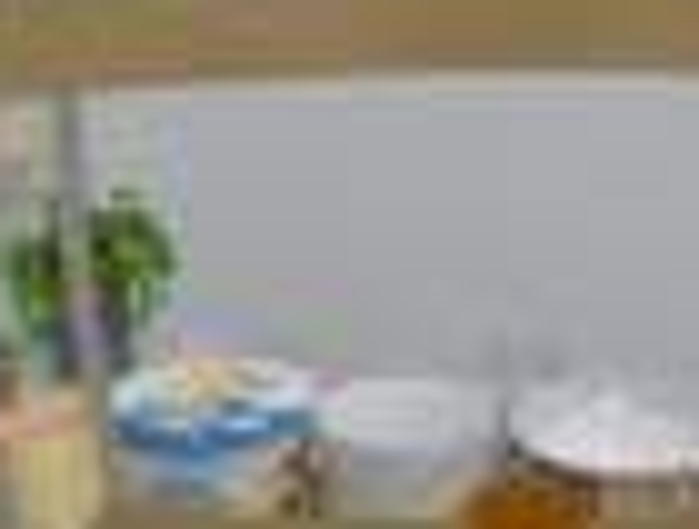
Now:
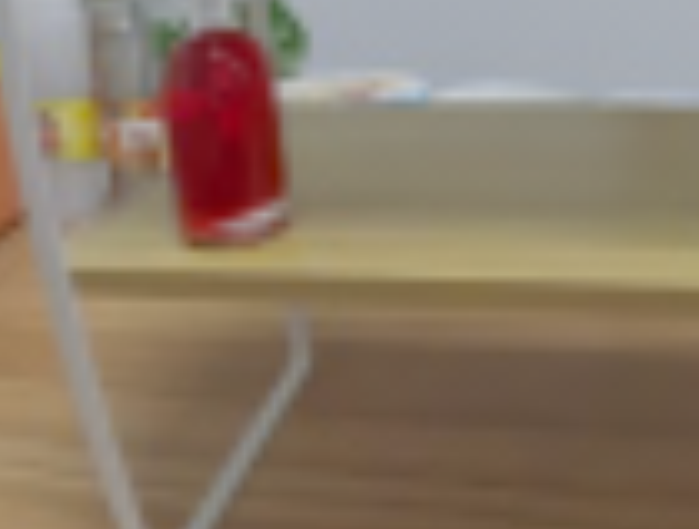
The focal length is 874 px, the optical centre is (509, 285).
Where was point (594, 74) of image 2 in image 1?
[482, 283]
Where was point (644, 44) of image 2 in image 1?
[534, 250]
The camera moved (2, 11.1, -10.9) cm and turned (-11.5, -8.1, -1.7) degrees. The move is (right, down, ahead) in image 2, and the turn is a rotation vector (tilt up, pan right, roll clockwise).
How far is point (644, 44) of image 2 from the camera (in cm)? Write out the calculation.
Match in image 1: (534, 250)
Lens distortion: too large to triangulate
Depth by eye: about 201.6 cm
